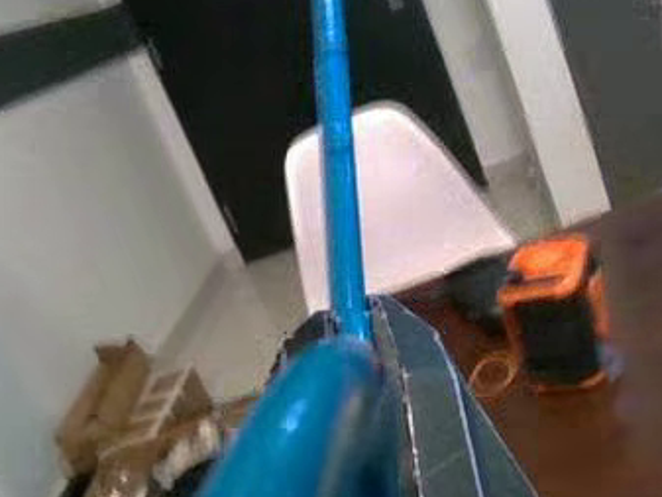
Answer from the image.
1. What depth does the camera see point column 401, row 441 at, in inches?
3.1
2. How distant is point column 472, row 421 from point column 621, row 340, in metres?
0.555
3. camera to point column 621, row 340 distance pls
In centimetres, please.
59.8
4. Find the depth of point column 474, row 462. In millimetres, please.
78
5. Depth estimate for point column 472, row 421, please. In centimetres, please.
8.2
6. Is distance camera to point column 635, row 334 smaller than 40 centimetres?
no
